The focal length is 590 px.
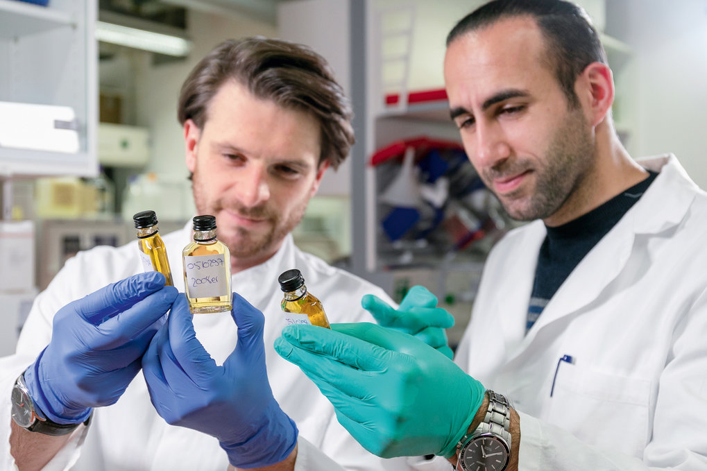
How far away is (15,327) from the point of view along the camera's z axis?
6.90 ft

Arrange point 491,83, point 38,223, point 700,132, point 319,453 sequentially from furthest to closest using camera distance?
1. point 700,132
2. point 38,223
3. point 491,83
4. point 319,453

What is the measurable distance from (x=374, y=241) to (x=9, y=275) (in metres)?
1.38

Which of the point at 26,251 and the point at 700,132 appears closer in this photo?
the point at 26,251

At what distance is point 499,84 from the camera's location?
1.18m

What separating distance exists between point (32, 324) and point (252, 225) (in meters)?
0.48

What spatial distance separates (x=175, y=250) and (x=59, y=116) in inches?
47.0

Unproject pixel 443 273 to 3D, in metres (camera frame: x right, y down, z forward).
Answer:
(0.38, 0.16, 2.49)

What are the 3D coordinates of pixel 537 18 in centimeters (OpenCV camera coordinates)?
(38, -45, 121)

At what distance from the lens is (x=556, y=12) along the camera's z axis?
4.03ft

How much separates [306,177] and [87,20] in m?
1.43

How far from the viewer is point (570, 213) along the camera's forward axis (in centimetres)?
128

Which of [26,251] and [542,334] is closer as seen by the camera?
[542,334]

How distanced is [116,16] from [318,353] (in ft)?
14.0

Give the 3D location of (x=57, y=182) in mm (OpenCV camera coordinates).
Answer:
(-1762, -314, 3490)

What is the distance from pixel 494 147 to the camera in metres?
1.22

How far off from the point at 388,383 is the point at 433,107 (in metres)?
1.56

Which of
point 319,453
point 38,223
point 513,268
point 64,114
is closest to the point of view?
point 319,453

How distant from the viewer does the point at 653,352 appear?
3.36ft

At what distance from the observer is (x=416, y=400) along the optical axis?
0.79 meters

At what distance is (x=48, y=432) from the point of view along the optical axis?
35.4 inches

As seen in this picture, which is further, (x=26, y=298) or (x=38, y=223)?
(x=38, y=223)

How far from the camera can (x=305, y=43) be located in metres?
3.36
